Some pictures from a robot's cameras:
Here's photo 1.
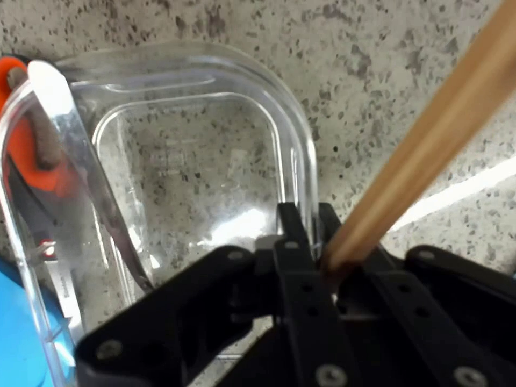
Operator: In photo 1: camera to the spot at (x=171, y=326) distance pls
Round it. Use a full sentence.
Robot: The spot at (x=171, y=326) lies at roughly 0.09 m from the camera.
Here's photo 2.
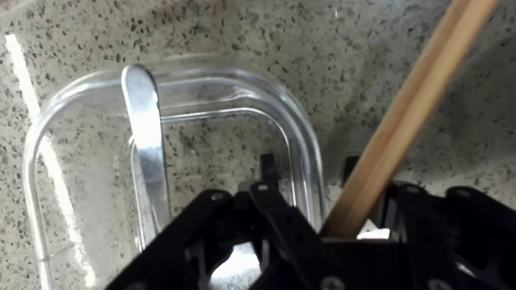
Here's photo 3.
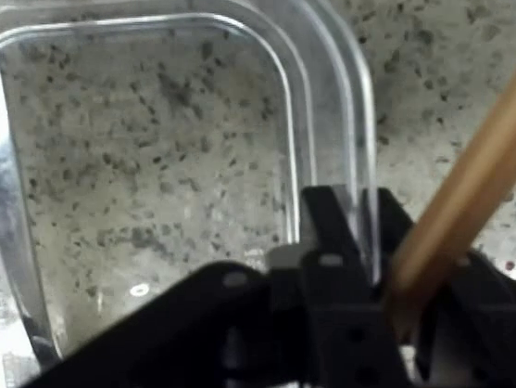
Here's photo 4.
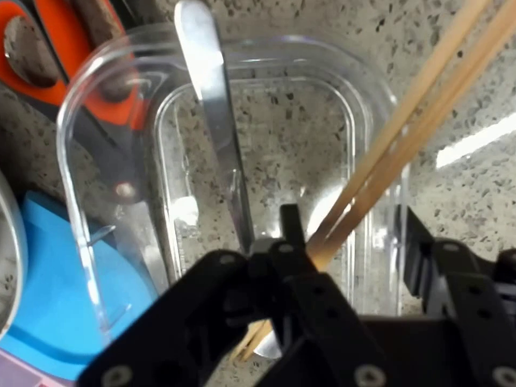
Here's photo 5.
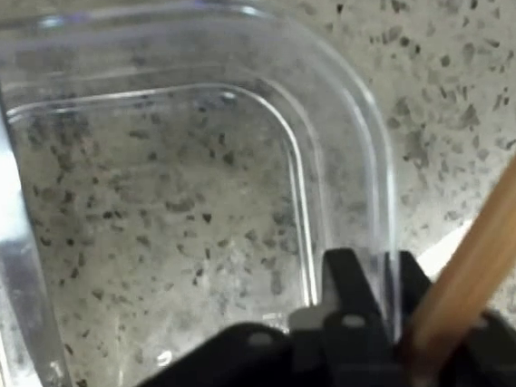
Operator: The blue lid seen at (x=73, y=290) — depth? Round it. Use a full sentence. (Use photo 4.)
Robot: The estimated depth of the blue lid seen at (x=73, y=290) from the camera is 0.23 m.
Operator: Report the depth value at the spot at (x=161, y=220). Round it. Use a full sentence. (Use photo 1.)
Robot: From where the picture was taken, the spot at (x=161, y=220) is about 0.23 m away.
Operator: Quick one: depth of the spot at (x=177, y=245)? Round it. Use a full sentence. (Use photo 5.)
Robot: The distance from the camera to the spot at (x=177, y=245) is 0.20 m.
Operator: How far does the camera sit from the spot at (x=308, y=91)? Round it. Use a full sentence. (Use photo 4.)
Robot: The spot at (x=308, y=91) sits 0.19 m from the camera.
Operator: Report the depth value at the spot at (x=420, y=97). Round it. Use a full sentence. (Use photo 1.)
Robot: Seen from the camera, the spot at (x=420, y=97) lies at a depth of 0.21 m.
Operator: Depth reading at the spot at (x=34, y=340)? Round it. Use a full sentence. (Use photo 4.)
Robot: The estimated depth of the spot at (x=34, y=340) from the camera is 0.25 m.
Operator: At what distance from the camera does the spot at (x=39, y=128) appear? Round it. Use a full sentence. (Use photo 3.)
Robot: From the lens, the spot at (x=39, y=128) is about 0.21 m away.
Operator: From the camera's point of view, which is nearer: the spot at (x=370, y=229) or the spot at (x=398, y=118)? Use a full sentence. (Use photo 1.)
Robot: Of the spot at (x=370, y=229) and the spot at (x=398, y=118), the lower depth value goes to the spot at (x=370, y=229).
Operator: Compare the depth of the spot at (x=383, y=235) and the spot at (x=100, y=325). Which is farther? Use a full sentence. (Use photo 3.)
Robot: Given the spot at (x=383, y=235) and the spot at (x=100, y=325), the farther one from the lens is the spot at (x=100, y=325).
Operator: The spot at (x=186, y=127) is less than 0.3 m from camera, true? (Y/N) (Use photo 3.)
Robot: Y
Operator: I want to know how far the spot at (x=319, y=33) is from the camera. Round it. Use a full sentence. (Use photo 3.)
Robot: The picture puts the spot at (x=319, y=33) at a depth of 0.20 m.
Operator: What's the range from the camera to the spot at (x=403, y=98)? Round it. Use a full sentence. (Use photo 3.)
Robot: The range from the camera to the spot at (x=403, y=98) is 0.20 m.
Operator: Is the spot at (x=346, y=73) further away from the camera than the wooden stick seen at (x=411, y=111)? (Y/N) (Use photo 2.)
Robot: Y
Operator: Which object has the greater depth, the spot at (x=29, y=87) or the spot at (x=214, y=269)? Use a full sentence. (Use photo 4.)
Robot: Seen from the camera, of the spot at (x=29, y=87) and the spot at (x=214, y=269) the further one is the spot at (x=29, y=87).
